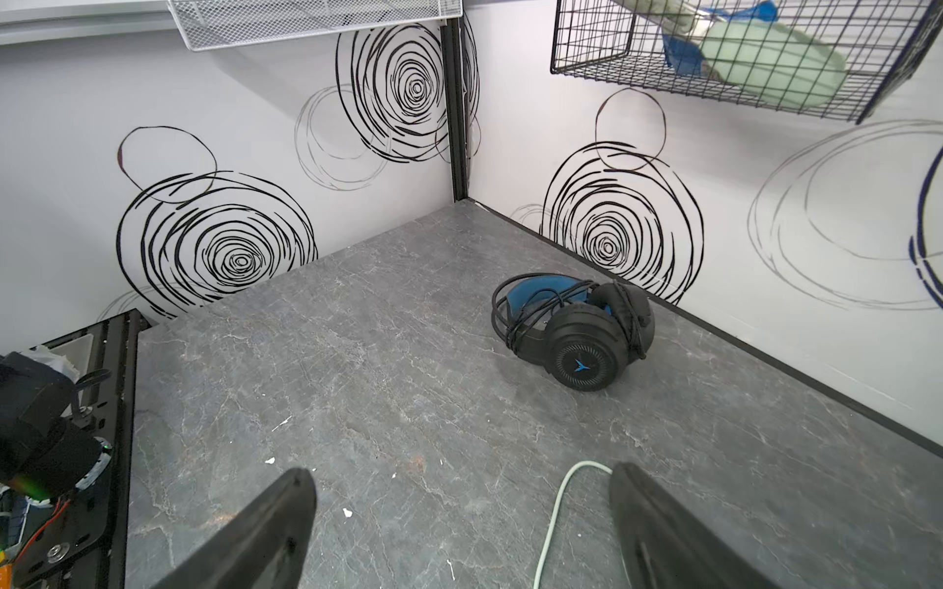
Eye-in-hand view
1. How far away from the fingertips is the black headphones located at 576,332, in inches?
12.3 inches
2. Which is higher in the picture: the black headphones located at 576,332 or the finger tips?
the black headphones located at 576,332
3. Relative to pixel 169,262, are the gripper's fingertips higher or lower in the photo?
lower
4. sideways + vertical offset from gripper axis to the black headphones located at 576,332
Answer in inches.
5.3 inches to the right / 4.7 inches down
